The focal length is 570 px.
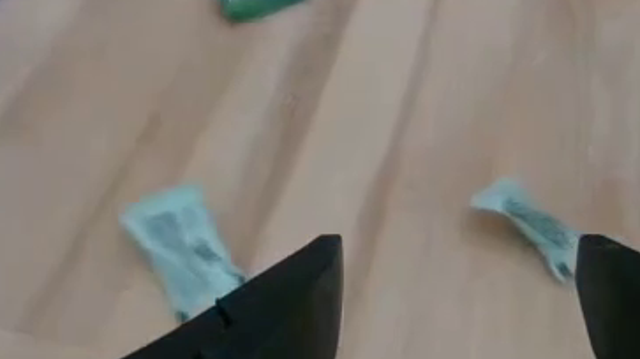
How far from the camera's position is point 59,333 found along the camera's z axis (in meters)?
0.237

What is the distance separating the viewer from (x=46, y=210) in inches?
10.37

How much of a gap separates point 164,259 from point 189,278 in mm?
13

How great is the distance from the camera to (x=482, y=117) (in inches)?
11.29

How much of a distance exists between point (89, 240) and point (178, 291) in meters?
0.047

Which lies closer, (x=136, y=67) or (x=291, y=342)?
(x=291, y=342)

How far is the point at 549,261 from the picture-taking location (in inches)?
9.56

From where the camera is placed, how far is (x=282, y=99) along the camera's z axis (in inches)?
11.53

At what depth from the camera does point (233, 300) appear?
0.079 meters

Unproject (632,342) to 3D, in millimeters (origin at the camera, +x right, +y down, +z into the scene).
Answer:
(47, 25, 80)

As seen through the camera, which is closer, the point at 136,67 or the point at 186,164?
the point at 186,164

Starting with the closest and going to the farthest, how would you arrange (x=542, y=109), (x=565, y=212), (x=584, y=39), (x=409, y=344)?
(x=409, y=344) < (x=565, y=212) < (x=542, y=109) < (x=584, y=39)

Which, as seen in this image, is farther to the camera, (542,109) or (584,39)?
(584,39)

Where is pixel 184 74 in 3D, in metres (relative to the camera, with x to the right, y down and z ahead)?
(-0.068, -0.054, 0.301)

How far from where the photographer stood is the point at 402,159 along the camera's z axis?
275mm

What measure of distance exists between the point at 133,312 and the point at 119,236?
35 millimetres

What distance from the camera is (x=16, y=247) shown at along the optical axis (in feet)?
0.838

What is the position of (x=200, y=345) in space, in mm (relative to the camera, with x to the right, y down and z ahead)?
(-13, 19, 67)

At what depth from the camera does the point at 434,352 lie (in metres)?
0.229

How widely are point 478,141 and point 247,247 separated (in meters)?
0.123

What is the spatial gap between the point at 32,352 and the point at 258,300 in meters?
0.190

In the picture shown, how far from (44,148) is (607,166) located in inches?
10.59

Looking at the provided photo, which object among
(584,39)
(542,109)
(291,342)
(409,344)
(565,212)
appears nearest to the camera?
(291,342)
